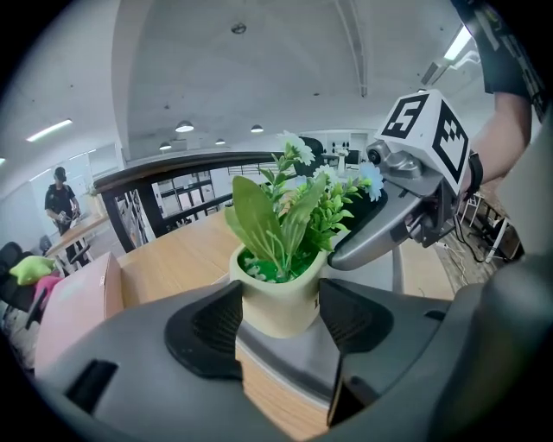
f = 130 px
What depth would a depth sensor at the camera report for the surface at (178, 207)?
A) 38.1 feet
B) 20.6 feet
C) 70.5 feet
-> B
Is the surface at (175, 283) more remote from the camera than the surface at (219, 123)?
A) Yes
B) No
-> B
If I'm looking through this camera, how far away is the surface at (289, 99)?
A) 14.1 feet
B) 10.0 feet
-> A
